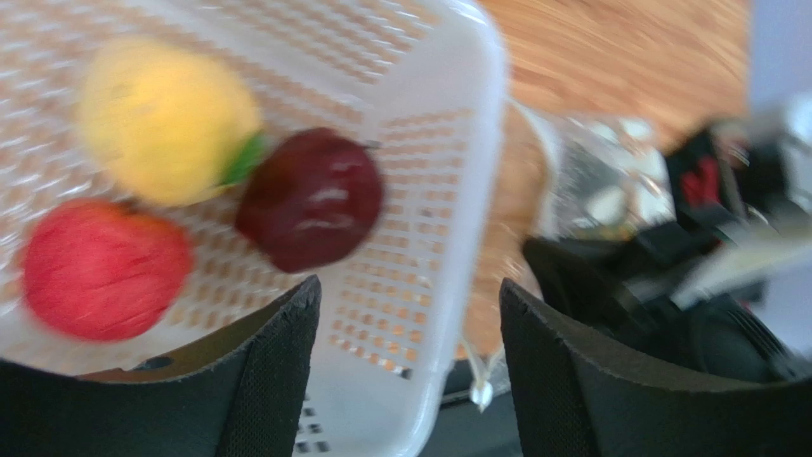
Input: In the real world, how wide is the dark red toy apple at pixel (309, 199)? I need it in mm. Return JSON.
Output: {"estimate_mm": 82}
